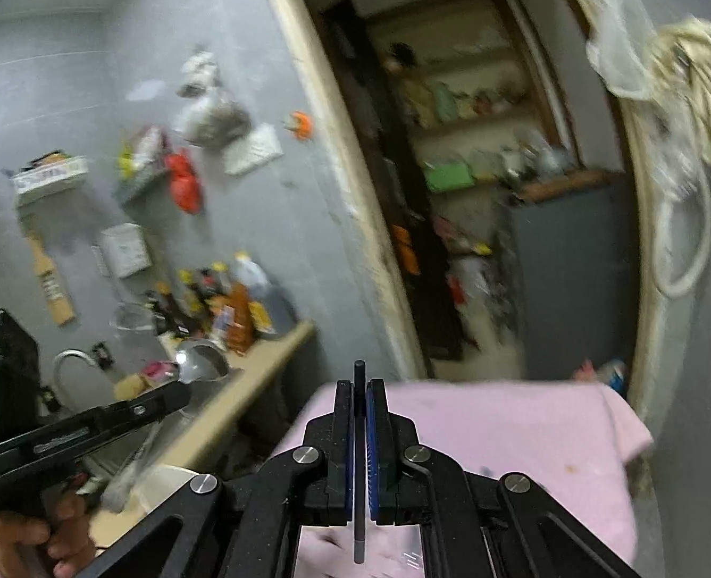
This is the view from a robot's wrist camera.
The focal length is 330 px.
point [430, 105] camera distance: 1.670 m.
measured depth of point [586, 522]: 0.199 m.
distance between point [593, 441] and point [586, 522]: 0.113 m.
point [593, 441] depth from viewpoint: 0.284 m.
